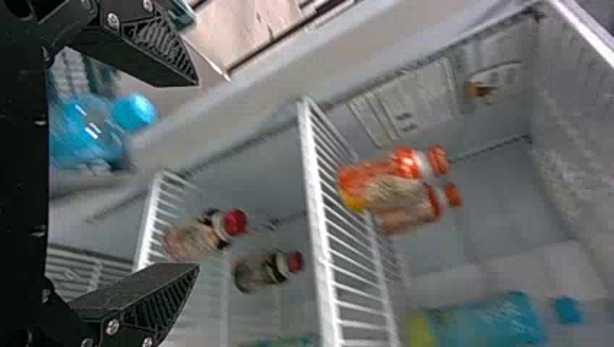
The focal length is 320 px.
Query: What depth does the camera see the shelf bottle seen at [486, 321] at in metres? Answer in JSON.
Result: {"answer_m": 0.388}
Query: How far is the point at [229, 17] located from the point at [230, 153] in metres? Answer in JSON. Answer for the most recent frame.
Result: {"answer_m": 1.310}
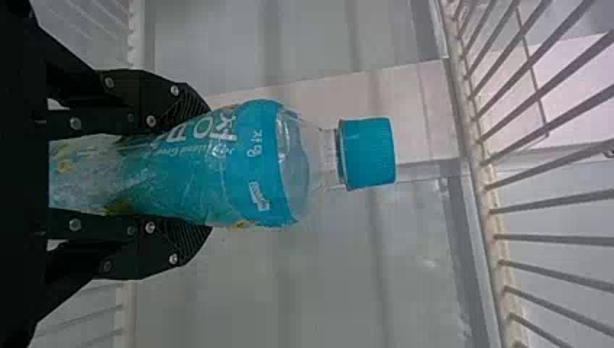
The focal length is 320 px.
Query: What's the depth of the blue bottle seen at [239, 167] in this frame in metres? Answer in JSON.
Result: {"answer_m": 0.118}
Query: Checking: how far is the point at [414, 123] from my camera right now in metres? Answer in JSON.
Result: {"answer_m": 0.259}
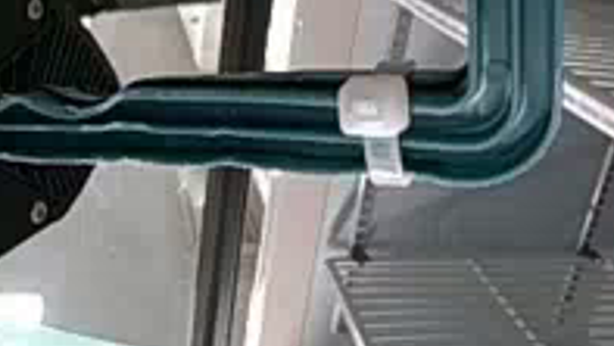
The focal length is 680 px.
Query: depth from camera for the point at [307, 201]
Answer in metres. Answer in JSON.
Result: {"answer_m": 0.654}
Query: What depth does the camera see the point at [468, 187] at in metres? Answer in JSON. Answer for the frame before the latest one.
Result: {"answer_m": 0.254}
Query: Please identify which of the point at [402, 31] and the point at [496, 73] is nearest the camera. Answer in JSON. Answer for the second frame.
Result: {"answer": "point at [496, 73]"}
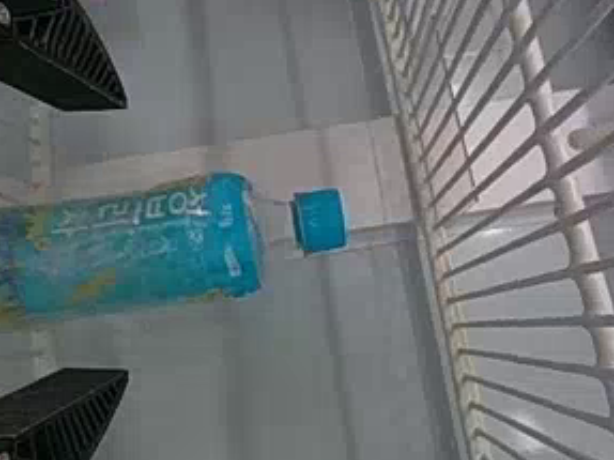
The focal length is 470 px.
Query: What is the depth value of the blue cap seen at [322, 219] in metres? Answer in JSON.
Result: {"answer_m": 0.228}
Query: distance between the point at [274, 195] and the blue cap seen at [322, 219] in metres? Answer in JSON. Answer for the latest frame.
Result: {"answer_m": 0.131}
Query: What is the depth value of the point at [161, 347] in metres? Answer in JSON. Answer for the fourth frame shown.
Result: {"answer_m": 0.346}
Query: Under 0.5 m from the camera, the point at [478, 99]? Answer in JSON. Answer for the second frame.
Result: {"answer": true}
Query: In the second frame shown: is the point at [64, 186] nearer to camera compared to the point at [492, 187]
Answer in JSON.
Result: {"answer": true}
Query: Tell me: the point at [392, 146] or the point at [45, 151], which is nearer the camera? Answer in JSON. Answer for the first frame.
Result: {"answer": "point at [45, 151]"}
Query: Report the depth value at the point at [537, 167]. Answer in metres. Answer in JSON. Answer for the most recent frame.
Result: {"answer_m": 0.338}
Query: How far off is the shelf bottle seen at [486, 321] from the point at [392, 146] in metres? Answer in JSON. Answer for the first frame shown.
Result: {"answer_m": 0.295}
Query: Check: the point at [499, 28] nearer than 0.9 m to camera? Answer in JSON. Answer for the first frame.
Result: {"answer": true}
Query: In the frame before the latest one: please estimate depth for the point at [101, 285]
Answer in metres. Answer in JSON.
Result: {"answer_m": 0.731}
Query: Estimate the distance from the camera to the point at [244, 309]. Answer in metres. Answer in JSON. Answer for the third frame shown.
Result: {"answer_m": 0.710}
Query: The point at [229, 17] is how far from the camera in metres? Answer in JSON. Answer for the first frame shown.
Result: {"answer_m": 1.560}
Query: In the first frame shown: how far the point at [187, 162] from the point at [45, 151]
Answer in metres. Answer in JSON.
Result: {"answer_m": 0.463}
